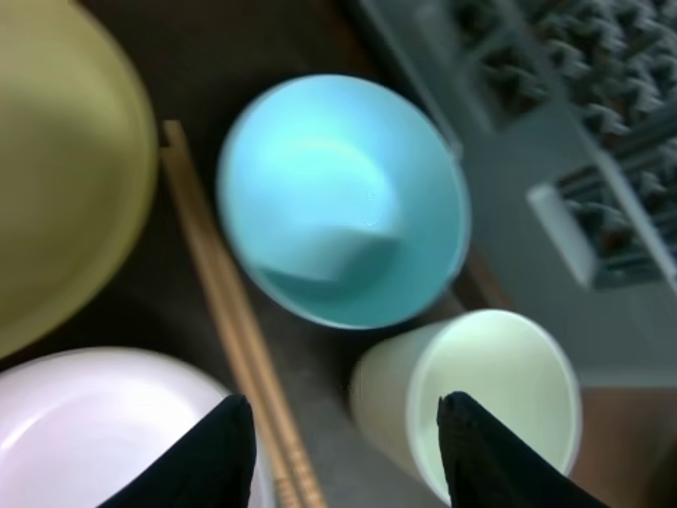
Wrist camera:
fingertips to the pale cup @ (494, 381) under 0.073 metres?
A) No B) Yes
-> A
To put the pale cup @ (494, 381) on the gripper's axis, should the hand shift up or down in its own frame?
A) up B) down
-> B
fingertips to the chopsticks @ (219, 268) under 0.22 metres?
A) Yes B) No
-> A
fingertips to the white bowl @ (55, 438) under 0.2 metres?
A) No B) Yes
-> B
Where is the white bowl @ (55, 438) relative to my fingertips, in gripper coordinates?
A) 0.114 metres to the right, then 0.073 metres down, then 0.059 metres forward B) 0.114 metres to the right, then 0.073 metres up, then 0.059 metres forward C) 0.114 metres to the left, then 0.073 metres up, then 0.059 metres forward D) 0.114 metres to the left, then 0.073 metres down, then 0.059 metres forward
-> D
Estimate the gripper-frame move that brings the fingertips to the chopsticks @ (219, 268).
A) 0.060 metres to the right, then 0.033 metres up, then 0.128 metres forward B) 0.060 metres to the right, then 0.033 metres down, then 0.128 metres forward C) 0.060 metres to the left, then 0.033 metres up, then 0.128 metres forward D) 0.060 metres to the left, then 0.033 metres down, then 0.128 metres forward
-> D
